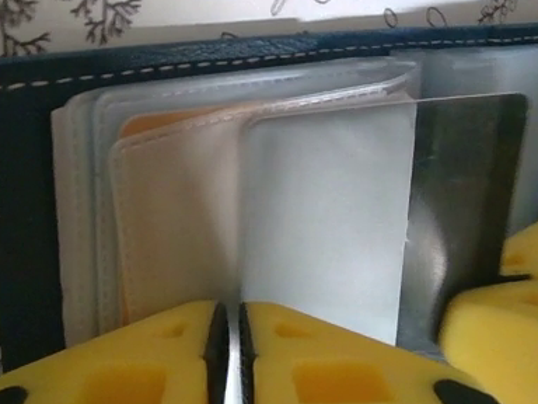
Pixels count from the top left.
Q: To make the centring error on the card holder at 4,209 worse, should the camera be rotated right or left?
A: Right.
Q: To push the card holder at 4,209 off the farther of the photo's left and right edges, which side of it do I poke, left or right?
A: Left.
